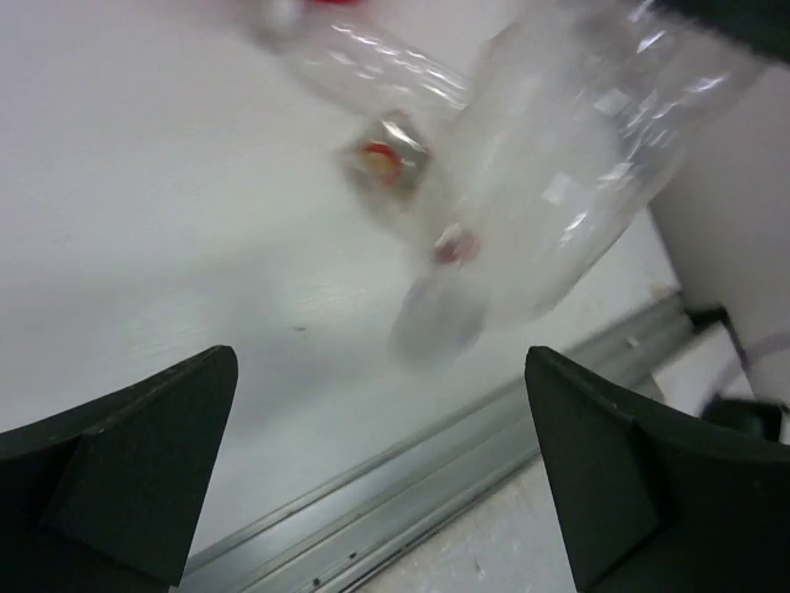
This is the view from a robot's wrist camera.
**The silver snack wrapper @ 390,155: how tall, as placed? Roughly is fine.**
Its top is 5cm up.

